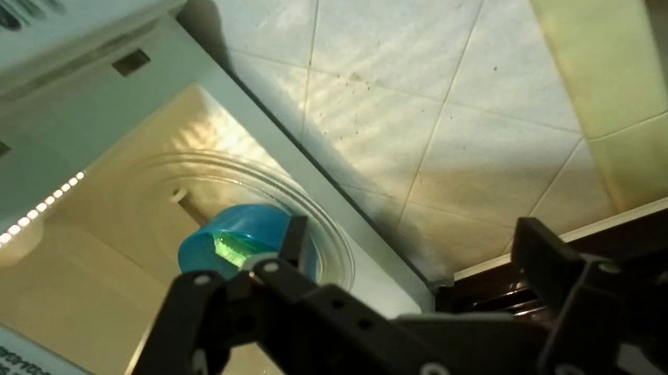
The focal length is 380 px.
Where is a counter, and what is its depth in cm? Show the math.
Pixel: (485, 156)
Edges: (306, 148), (550, 55)
Apparent size = sqrt((550 - 306)**2 + (148 - 55)**2) = 261 px
Physical size ~ 20.3 cm
Distance = focal length * physical size / apparent size = 380 * 20.3 / 261 = 29.6 cm
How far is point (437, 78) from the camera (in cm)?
28.5
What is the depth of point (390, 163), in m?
0.343
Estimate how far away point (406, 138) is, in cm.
32.3
